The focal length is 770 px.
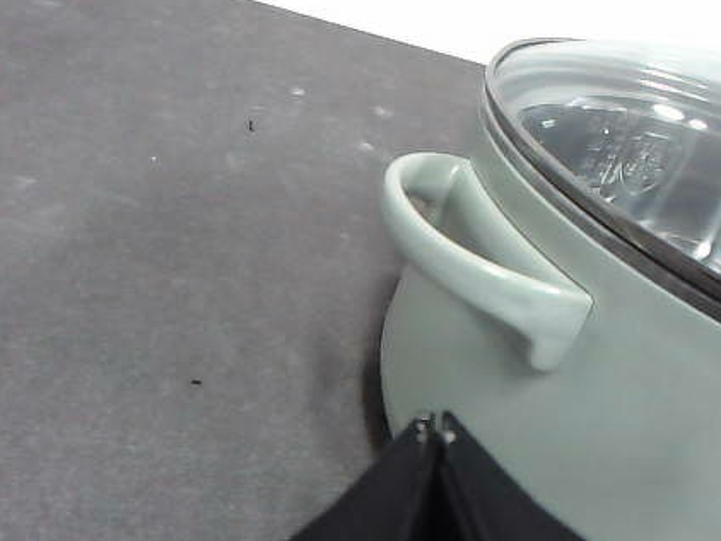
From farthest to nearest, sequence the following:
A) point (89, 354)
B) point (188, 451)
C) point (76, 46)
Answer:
1. point (76, 46)
2. point (89, 354)
3. point (188, 451)

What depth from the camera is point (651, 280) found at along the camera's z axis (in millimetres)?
170

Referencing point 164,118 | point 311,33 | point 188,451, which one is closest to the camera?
point 188,451

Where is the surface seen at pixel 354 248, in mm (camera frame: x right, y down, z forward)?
(-3, -12, 405)

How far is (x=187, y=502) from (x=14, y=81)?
12.49 inches

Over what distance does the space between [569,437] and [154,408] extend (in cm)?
15.2

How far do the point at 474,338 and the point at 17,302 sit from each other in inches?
7.31

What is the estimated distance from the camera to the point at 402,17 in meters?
0.751

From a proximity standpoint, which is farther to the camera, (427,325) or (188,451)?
(188,451)

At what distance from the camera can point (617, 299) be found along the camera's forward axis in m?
0.176

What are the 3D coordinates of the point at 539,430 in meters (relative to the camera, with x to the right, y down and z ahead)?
(0.047, 0.043, 0.202)

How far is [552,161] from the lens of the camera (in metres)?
0.201

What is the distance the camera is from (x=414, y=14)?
749 millimetres

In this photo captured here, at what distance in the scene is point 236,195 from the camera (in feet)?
1.385

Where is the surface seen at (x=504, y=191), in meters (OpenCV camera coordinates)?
(0.039, -0.021, 0.207)

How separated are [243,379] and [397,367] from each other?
0.228 feet

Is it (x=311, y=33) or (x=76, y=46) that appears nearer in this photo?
(x=76, y=46)

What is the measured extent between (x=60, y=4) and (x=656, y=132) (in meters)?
0.455

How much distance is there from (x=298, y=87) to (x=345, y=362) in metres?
0.309

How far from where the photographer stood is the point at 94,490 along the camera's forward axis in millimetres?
247

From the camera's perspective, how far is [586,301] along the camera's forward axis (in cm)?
18.1

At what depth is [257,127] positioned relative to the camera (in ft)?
1.644

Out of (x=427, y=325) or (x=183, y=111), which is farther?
(x=183, y=111)
